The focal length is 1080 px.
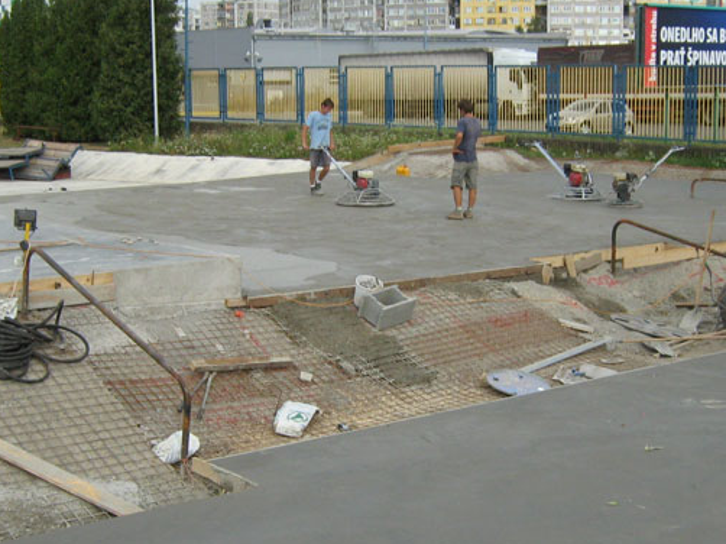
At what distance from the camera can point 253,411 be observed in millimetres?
8505

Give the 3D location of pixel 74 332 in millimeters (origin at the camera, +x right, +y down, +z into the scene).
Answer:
(-2310, 482, 8700)

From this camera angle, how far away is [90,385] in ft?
27.1

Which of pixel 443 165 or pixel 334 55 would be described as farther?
pixel 334 55

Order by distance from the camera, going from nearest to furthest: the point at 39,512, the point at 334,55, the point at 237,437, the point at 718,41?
the point at 39,512 → the point at 237,437 → the point at 718,41 → the point at 334,55

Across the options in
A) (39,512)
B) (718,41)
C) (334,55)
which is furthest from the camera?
(334,55)

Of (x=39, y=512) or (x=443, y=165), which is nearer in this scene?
(x=39, y=512)

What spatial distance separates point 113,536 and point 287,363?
3249 millimetres

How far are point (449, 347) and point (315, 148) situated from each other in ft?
28.8

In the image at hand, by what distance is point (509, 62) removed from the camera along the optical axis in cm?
3958

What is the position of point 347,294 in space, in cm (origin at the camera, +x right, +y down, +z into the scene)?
(-15, 22, 1051)

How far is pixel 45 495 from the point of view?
682 cm

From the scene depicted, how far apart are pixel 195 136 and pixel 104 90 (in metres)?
3.04

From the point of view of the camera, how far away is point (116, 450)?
7604 millimetres

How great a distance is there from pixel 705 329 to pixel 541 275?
72.6 inches

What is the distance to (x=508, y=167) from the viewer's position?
2400cm

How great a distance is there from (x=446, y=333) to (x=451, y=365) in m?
0.51

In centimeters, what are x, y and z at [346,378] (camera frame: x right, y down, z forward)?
(-14, 92, 929)

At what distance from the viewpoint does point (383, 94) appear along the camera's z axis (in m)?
30.1

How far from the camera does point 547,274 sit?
12.0 m

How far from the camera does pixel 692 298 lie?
1248 centimetres

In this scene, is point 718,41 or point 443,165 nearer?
point 443,165

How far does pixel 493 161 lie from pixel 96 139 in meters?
14.1
